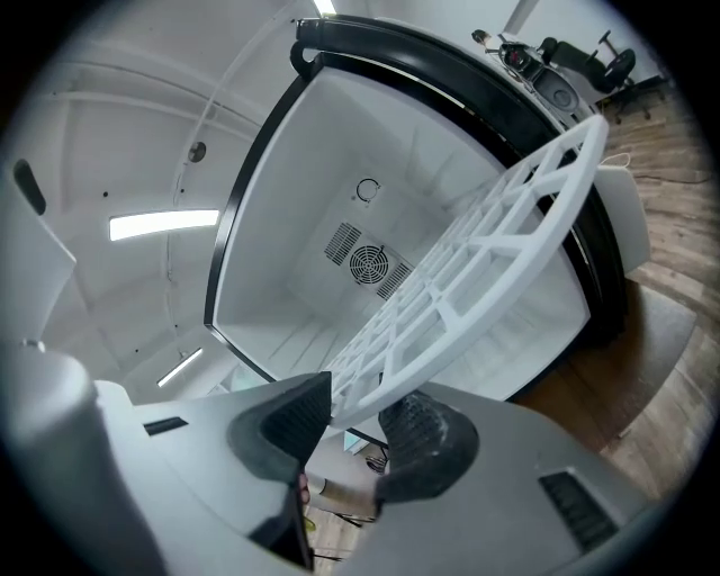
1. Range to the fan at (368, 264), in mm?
Roughly 347 mm from the viewpoint.
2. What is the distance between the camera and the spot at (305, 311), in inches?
The camera is 15.4 in from the spot at (305, 311).
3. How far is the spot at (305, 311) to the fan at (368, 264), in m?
Somewhere around 0.184 m.
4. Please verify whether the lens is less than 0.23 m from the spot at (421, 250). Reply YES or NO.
NO
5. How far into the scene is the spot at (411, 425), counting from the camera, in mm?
It's roughly 70 mm from the lens.
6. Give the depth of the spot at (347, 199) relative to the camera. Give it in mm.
The camera is 318 mm from the spot at (347, 199).
